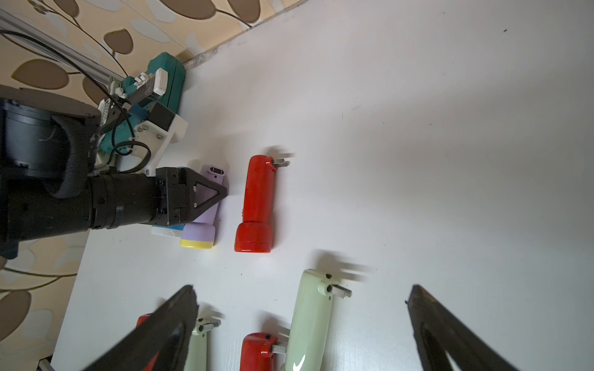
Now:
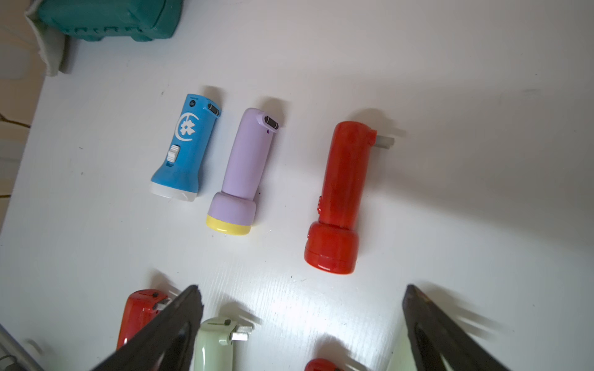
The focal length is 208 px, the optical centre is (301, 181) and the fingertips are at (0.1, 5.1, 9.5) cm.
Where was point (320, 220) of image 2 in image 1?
[244, 220]
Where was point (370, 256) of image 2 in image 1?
[284, 241]
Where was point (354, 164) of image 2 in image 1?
[261, 179]
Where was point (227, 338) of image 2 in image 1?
[197, 329]
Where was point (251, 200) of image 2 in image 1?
[211, 224]
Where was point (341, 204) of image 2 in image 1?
[254, 206]
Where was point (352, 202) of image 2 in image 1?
[262, 204]
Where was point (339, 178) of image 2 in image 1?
[252, 190]
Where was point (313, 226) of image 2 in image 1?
[239, 225]
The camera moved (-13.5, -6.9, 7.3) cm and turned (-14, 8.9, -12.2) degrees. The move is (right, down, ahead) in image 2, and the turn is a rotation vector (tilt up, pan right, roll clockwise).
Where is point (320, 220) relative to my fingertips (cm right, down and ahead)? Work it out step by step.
In image 1: (244, 220)
Lens distortion: small
Without the rotation = (244, 220) rotated by (14, -8.9, 12.2) degrees = (206, 153)
Shift in x = 206 - 320 = -114 px
Pixels from centre = 206 - 301 = -95 px
Depth = (focal length * move right - pixels from centre * move ahead) / shift = (208 * (-13.5) - (-95) * 7.3) / (-114) = (-2808 - (-693.5)) / (-114) = -2114.5 / (-114) = 18.5 cm
Right of the camera: about 1.7 cm
Down from the camera: about 3.2 cm
Offset = (right, down, depth) - fingertips = (1.7, 3.2, 18.5) - (0.1, 5.1, 9.5) = (1.6, -1.9, 9.0) cm
Is that point where the fingertips would close? no
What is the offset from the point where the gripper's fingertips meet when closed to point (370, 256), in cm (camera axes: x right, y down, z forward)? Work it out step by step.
In image 1: (284, 241)
Lens distortion: small
Without the rotation = (284, 241) rotated by (14, -8.9, 12.2) degrees = (245, 182)
Shift in x = 245 - 370 = -125 px
Pixels from centre = 245 - 301 = -56 px
Depth = (focal length * move right - pixels from centre * move ahead) / shift = (208 * (-13.5) - (-56) * 7.3) / (-125) = (-2808 - (-408.8)) / (-125) = -2399.2 / (-125) = 19.2 cm
Right of the camera: about 6.3 cm
Down from the camera: about 6.4 cm
Offset = (right, down, depth) - fingertips = (6.3, 6.4, 19.2) - (0.1, 5.1, 9.5) = (6.2, 1.3, 9.7) cm
Is that point where the fingertips would close? no
